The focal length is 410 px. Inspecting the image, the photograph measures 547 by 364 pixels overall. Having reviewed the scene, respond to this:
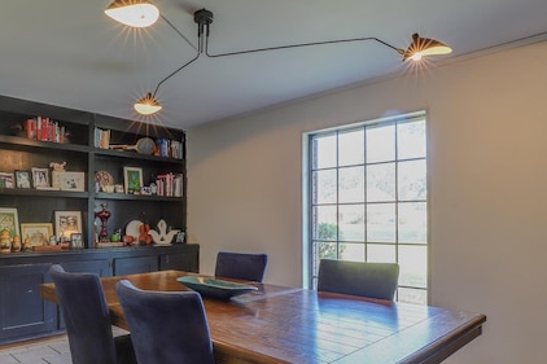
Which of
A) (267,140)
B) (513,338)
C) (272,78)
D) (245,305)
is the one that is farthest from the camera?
(267,140)

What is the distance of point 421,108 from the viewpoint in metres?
3.43

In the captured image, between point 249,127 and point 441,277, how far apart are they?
7.94 ft

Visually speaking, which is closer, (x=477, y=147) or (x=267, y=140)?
(x=477, y=147)

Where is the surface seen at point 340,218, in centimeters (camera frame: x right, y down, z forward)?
(61, 35, 392)

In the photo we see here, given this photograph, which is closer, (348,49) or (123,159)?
(348,49)

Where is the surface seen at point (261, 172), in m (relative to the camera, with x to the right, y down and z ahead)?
(-0.15, -0.09, 4.39)

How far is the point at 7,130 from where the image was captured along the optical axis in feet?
13.0

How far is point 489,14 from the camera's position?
260 centimetres

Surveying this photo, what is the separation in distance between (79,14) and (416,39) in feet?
5.96

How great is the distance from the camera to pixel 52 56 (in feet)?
9.24

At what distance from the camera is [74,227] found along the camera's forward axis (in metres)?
4.28

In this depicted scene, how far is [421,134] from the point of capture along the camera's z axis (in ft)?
11.5

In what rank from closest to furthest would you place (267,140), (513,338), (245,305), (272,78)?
(245,305) → (513,338) → (272,78) → (267,140)

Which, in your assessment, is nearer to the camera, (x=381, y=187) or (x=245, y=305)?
(x=245, y=305)

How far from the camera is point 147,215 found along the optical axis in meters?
5.12

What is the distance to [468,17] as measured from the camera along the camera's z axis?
8.61 feet

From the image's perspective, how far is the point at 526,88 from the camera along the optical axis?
9.87 feet

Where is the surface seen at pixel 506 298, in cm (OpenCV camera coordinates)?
(158, 81, 296)

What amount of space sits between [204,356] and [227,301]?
32.7 inches

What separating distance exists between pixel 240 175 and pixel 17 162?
237 centimetres

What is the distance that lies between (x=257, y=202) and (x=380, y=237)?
1.35 meters

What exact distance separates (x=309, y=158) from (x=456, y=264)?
162cm
